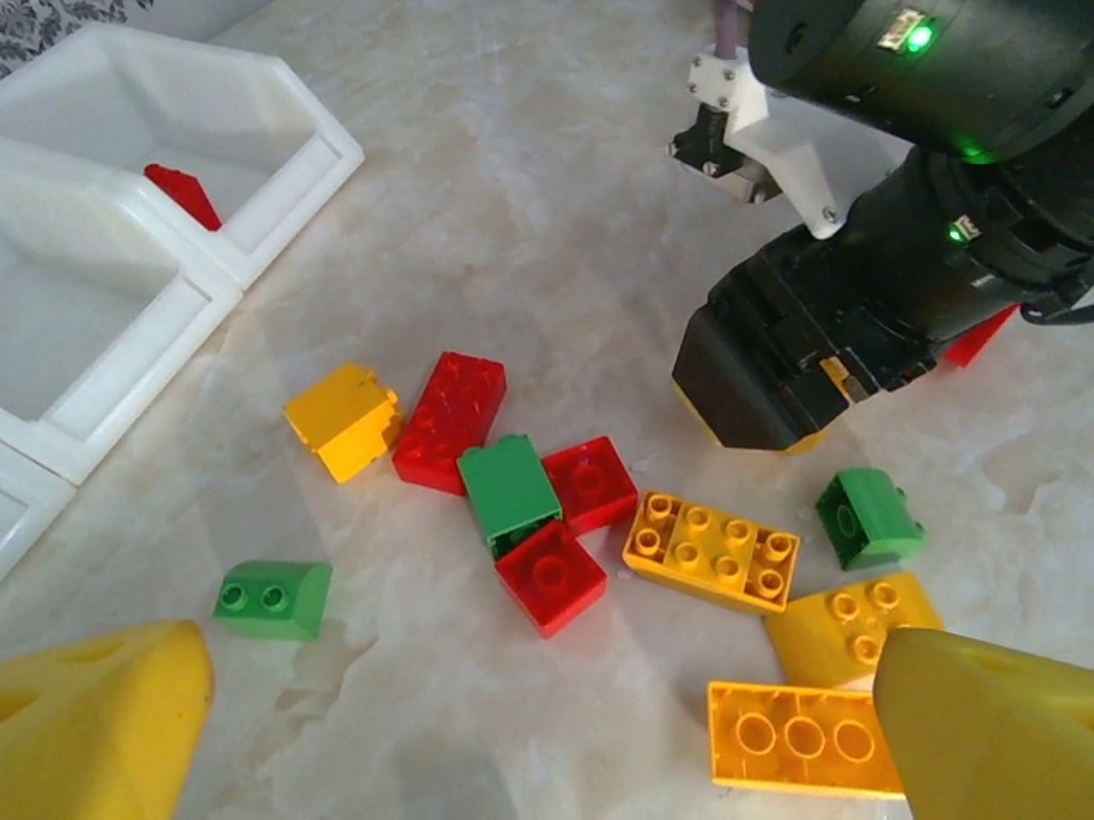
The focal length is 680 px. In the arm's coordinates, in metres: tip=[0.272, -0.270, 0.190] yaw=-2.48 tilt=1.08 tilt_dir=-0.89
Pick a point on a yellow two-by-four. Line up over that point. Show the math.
Yellow two-by-four: pixel (713, 547)
Spot straight below the gripper: (558, 801)
Offset right in the picture ~ 0.063 m
Offset up in the picture ~ 0.085 m
Picture right, in the arm's axes = (cos(yaw), sin(yaw)) = (cos(-2.48), sin(-2.48)) = (-0.789, -0.614)
Picture up, in the arm's axes = (-sin(yaw), cos(yaw)) = (0.614, -0.789)
Move = offset right * picture right + offset up * picture up = 0.063 * (-0.789, -0.614) + 0.085 * (0.614, -0.789) = (0.002, -0.106) m
Target = tip + move = (0.272, -0.270) + (0.002, -0.106) = (0.274, -0.376) m
Length of the move = sqrt(0.002**2 + (-0.106)**2) = 0.106 m
Already lined up (within 0.02 m)? 0.106 >= 0.02, so no
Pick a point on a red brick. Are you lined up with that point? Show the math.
Red brick: pixel (551, 576)
Spot straight below the gripper: (558, 801)
Offset right in the picture ~ -0.001 m
Offset up in the picture ~ 0.075 m
Picture right, in the arm's axes = (cos(yaw), sin(yaw)) = (cos(-2.48), sin(-2.48)) = (-0.789, -0.614)
Picture up, in the arm's axes = (-sin(yaw), cos(yaw)) = (0.614, -0.789)
Move = offset right * picture right + offset up * picture up = -0.001 * (-0.789, -0.614) + 0.075 * (0.614, -0.789) = (0.047, -0.059) m
Target = tip + move = (0.272, -0.270) + (0.047, -0.059) = (0.319, -0.329) m
Length of the move = sqrt(0.047**2 + (-0.059)**2) = 0.075 m
Lined up (within 0.02 m)? 0.075 >= 0.02, so no
